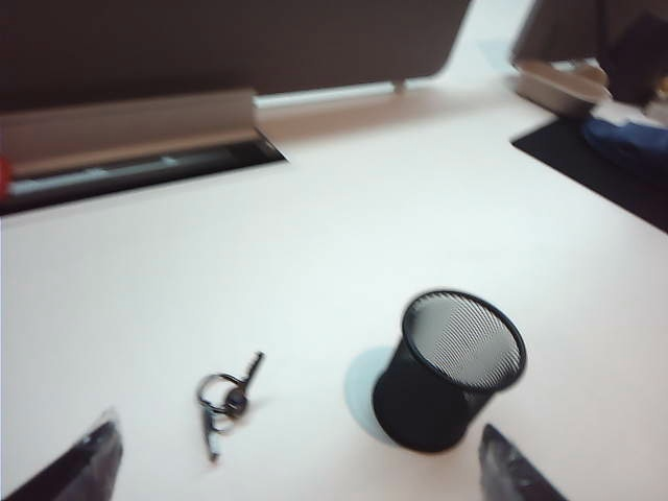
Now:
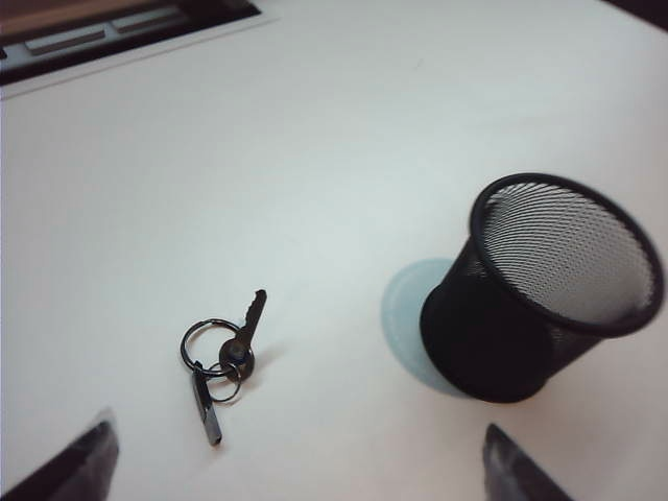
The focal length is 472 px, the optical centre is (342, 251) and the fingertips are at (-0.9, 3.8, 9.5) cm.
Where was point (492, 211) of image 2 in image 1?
[417, 313]
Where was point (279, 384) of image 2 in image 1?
[263, 425]
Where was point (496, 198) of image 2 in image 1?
[420, 305]
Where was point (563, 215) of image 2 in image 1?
[465, 317]
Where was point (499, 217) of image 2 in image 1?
[422, 318]
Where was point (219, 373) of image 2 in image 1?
[221, 411]
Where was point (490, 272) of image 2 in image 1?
[415, 355]
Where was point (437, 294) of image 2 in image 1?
[383, 372]
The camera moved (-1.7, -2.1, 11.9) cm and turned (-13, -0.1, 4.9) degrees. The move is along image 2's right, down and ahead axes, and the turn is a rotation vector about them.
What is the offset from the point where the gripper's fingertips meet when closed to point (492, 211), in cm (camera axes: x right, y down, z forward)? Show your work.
In image 1: (417, 313)
Lens distortion: small
With the camera's turn undone = (417, 313) rotated by (13, 0.1, -4.9) degrees = (418, 199)
Shift in x = 418 - 492 = -74 px
Pixels from centre = 418 - 342 = 76 px
Depth = (focal length * move right - pixels from centre * move ahead) / shift = (472 * (-1.7) - 76 * 11.9) / (-74) = (-802.4 - 904.4) / (-74) = -1706.8 / (-74) = 23.1 cm
Right of the camera = (x - centre x) * depth / focal length = (492 - 342) * 23.1 / 472 = 7.3 cm
Down from the camera = (y - centre y) * depth / focal length = (211 - 251) * 23.1 / 472 = -2.0 cm
Offset = (right, down, depth) - fingertips = (7.3, -2.0, 23.1) - (-0.9, 3.8, 9.5) = (8.2, -5.8, 13.6) cm
Between the fingers? no
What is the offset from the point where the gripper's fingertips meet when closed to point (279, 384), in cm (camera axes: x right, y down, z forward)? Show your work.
In image 1: (263, 425)
Lens distortion: small
With the camera's turn undone = (263, 425) rotated by (13, 0.1, -4.9) degrees = (278, 317)
Shift in y = 317 - 384 = -67 px
Pixels from centre = 317 - 251 = 66 px
Depth = (focal length * move down - pixels from centre * move ahead) / shift = (472 * (-2.1) - 66 * 11.9) / (-67) = (-991.2 - 785.4) / (-67) = -1776.6 / (-67) = 26.5 cm
Right of the camera = (x - centre x) * depth / focal length = (279 - 342) * 26.5 / 472 = -3.5 cm
Down from the camera = (y - centre y) * depth / focal length = (384 - 251) * 26.5 / 472 = 7.5 cm
Offset = (right, down, depth) - fingertips = (-3.5, 7.5, 26.5) - (-0.9, 3.8, 9.5) = (-2.6, 3.7, 17.0) cm
Between the fingers? no
